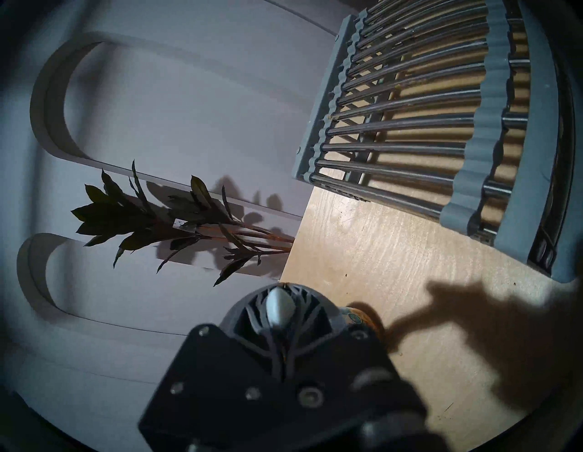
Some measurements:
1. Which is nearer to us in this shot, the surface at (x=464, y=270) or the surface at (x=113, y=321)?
the surface at (x=464, y=270)
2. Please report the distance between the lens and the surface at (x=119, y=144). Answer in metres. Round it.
1.3 m
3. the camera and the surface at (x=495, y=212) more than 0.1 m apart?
yep
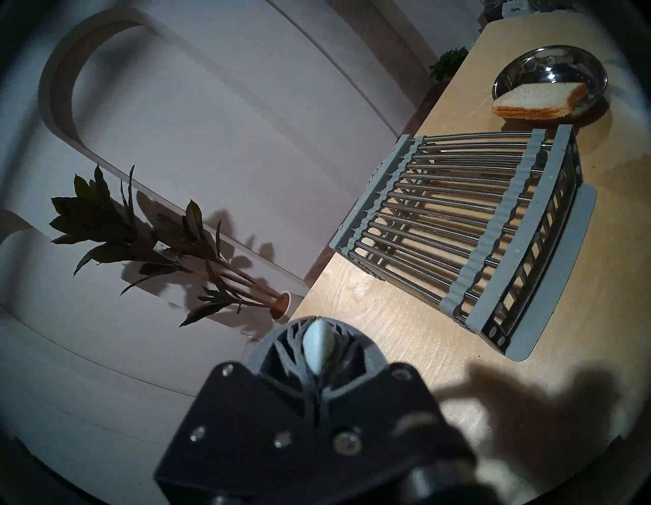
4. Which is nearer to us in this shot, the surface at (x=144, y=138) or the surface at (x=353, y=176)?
the surface at (x=144, y=138)
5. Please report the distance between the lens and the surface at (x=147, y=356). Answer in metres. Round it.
1.6 m
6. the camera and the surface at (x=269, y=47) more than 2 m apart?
nope
